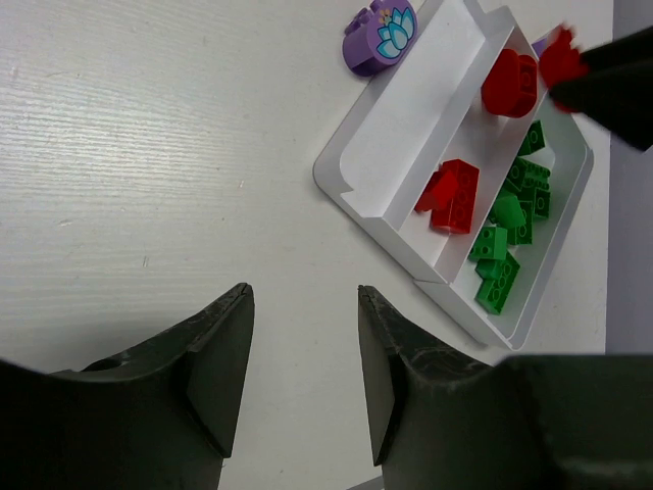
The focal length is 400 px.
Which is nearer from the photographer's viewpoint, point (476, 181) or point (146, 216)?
point (146, 216)

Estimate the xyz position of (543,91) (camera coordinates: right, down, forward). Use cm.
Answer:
(24.3, -17.1, 43.0)

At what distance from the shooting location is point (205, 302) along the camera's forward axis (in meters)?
0.273

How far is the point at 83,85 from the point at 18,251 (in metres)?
0.101

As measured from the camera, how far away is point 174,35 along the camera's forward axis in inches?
10.10

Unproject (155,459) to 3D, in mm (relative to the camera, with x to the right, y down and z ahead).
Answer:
(-28, 36, 68)

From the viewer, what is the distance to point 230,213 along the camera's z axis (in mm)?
280

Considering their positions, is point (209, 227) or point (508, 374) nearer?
point (508, 374)

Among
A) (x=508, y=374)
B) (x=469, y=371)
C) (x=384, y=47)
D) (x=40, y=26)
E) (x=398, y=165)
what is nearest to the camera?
(x=508, y=374)

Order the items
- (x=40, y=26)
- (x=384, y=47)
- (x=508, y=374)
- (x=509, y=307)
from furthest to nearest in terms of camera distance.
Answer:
(x=509, y=307)
(x=384, y=47)
(x=40, y=26)
(x=508, y=374)

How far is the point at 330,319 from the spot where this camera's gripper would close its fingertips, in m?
0.184

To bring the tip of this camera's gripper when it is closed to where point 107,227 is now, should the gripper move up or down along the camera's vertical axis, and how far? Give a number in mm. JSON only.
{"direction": "up", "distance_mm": 30}

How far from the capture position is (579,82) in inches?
11.50

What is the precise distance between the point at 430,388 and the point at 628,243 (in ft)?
2.419

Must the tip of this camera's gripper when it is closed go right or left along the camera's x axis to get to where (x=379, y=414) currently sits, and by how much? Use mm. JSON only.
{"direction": "right", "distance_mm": 20}

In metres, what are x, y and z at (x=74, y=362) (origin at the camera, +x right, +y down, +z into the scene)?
(-0.143, 0.067, 0.233)

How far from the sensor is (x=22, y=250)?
0.218 meters

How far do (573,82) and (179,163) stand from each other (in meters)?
0.291

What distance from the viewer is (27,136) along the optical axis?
217 mm

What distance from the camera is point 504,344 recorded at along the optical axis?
0.392 metres

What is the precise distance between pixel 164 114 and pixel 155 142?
1.9cm

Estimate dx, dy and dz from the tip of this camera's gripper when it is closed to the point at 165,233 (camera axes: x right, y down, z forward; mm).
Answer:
(-93, -27, 108)

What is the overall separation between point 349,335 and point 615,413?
31.5 cm

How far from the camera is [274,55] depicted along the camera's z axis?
0.295 metres

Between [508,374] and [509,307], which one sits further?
[509,307]

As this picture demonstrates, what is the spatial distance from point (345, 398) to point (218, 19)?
0.306 meters

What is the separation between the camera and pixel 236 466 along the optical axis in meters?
0.288
